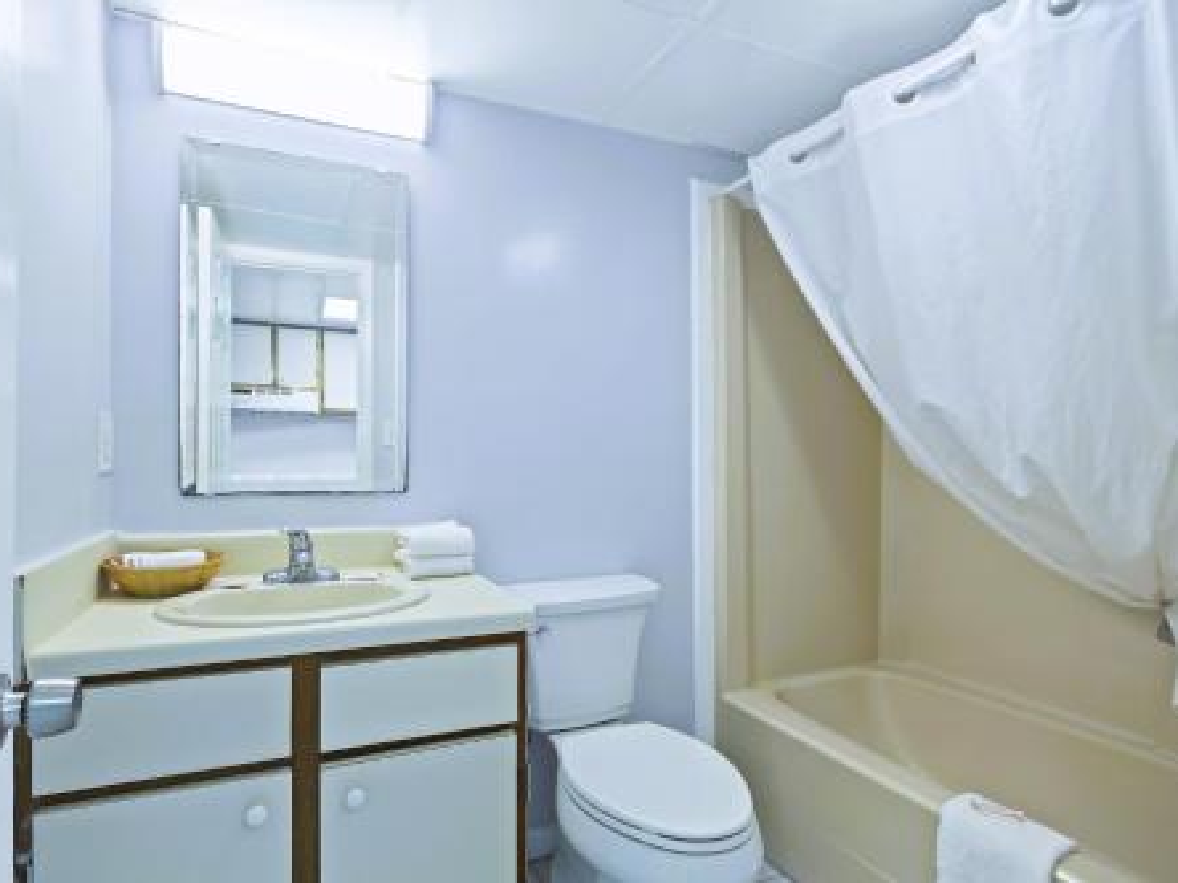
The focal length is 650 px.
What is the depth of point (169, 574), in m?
1.328
